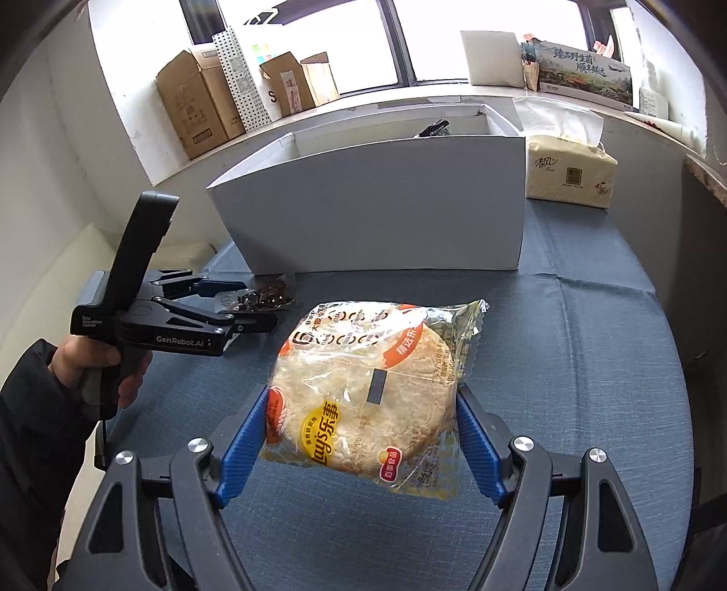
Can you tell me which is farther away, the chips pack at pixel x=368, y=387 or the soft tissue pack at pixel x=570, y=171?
soft tissue pack
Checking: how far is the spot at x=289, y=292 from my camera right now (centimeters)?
26.5
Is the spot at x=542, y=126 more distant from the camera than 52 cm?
No
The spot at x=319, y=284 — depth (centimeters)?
27.0
